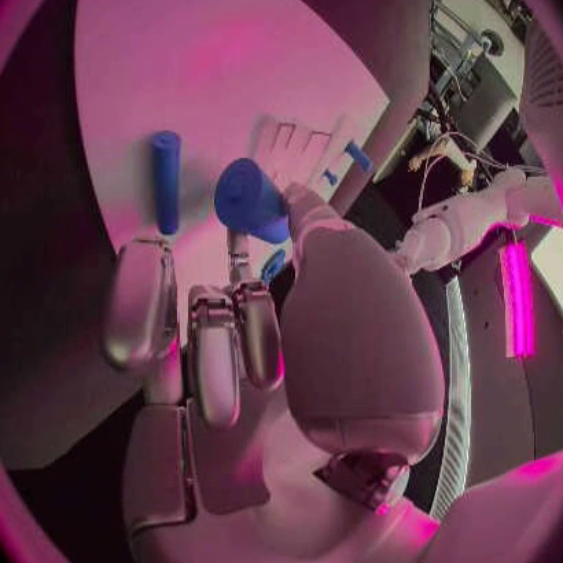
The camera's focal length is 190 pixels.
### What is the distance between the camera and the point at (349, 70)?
12.2 cm

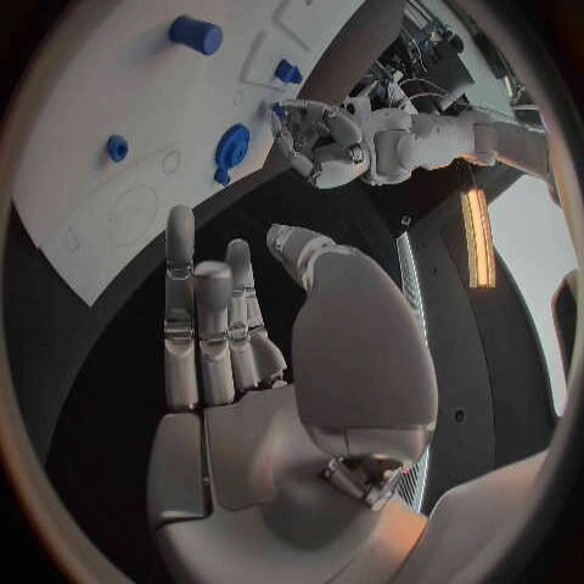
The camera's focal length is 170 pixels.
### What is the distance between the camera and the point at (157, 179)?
12.1 cm

